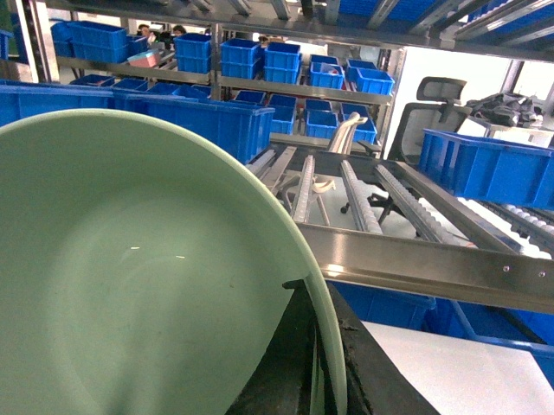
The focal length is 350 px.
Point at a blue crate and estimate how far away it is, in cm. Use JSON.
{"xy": [476, 168], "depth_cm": 98.3}
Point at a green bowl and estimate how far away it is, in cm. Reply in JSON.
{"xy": [151, 254], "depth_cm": 12.2}
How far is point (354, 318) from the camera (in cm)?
8.0
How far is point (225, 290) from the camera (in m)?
0.12
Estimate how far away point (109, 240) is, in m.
0.12
